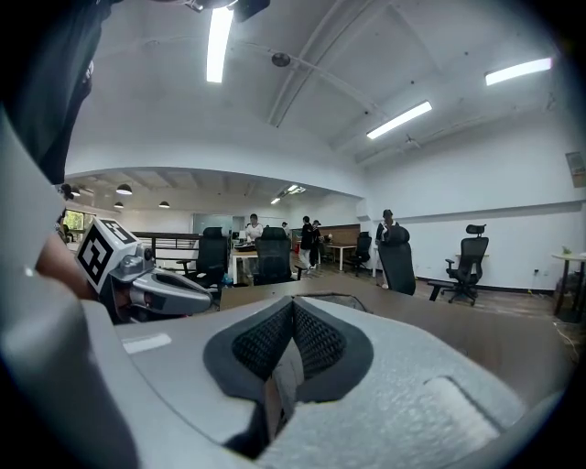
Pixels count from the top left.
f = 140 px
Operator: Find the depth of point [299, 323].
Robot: around 0.09 metres
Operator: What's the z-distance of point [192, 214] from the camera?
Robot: around 4.20 metres
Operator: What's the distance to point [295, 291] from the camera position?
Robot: around 0.65 metres
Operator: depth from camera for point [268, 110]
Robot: around 2.18 metres
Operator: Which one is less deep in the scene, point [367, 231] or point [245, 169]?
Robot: point [245, 169]
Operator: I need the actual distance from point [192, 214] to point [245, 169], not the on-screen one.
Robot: around 3.33 metres
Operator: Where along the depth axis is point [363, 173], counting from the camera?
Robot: around 3.57 metres
